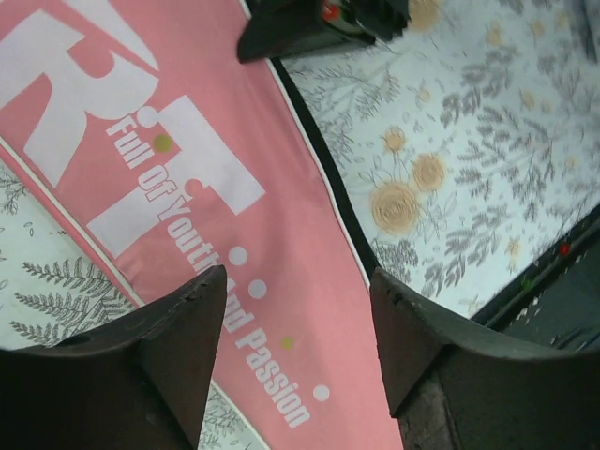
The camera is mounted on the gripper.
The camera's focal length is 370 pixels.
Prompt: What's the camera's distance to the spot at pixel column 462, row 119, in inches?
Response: Somewhere near 11.9 inches.

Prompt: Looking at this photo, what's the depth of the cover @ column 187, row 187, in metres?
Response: About 0.234 metres.

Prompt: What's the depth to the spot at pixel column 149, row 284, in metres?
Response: 0.231 metres.

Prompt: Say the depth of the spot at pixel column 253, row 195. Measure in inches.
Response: Approximately 9.4 inches.

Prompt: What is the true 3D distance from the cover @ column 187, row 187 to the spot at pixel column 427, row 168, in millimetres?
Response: Just about 186 millimetres.

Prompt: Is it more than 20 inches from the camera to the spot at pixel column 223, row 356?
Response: No.

